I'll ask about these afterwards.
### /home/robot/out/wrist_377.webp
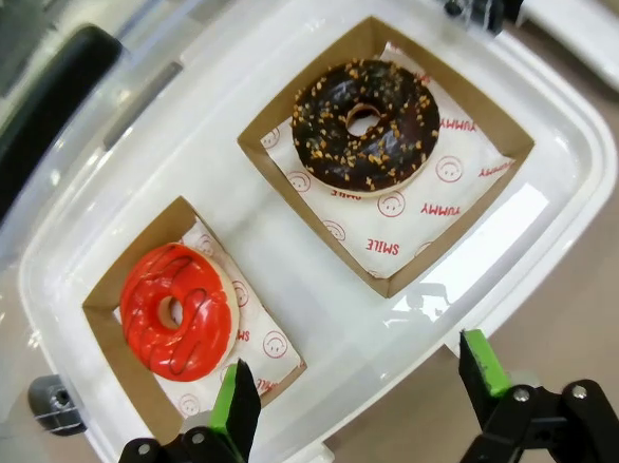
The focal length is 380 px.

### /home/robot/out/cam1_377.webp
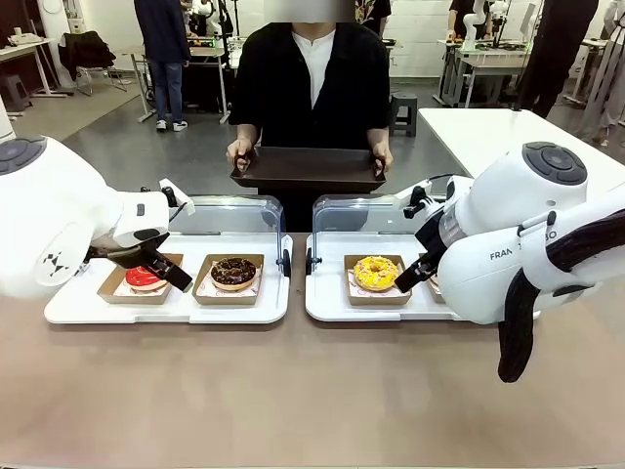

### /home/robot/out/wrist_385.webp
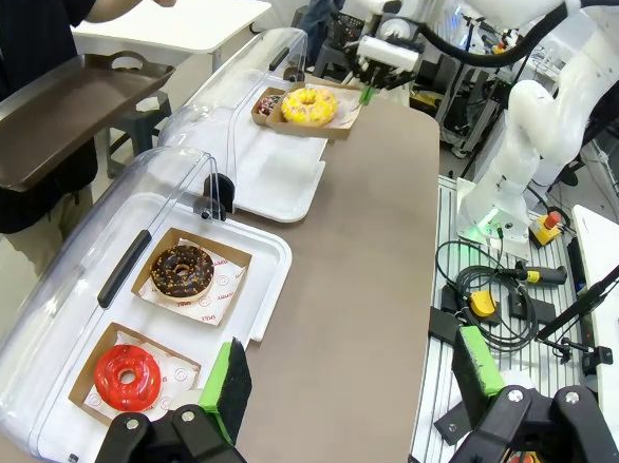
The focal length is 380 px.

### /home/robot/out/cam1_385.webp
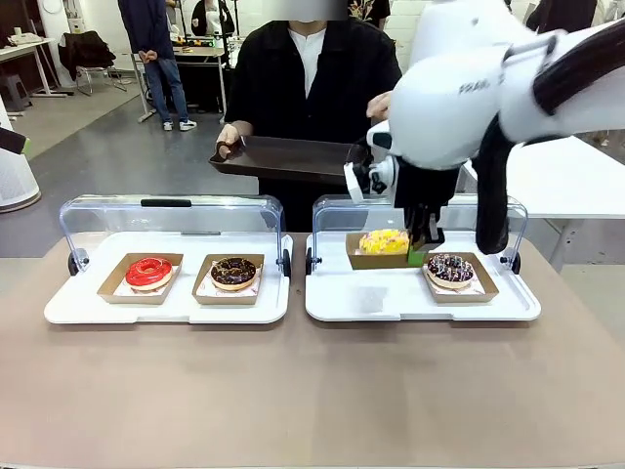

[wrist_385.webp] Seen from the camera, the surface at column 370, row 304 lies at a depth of 603 millimetres.
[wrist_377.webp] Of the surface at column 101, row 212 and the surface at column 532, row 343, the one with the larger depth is the surface at column 101, row 212.
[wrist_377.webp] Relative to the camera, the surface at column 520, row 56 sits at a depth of 214 millimetres.
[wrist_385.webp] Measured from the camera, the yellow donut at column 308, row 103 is 627 millimetres away.
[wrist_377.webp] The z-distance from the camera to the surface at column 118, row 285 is 272 millimetres.
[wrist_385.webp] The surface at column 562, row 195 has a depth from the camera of 2365 millimetres.
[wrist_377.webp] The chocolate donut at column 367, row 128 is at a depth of 244 millimetres.
